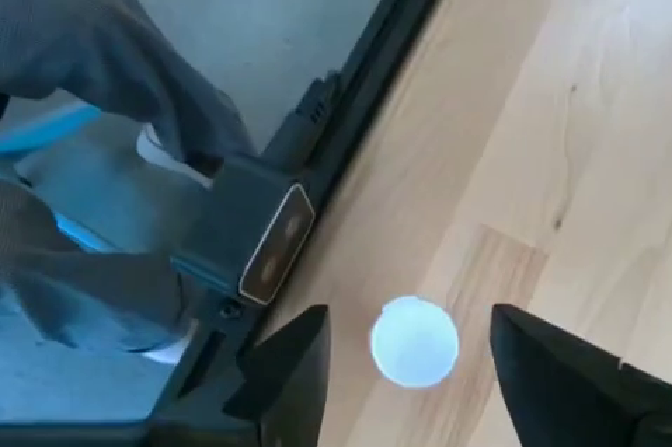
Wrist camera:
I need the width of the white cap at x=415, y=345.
27 mm.
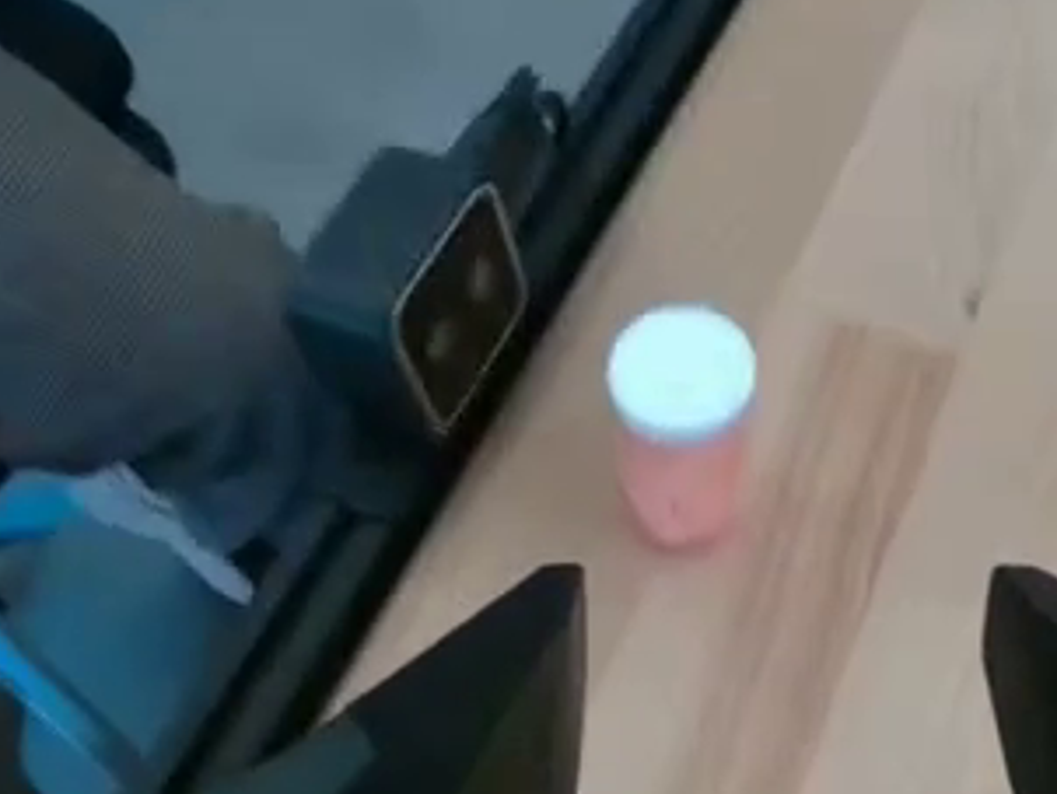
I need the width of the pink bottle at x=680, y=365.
22 mm.
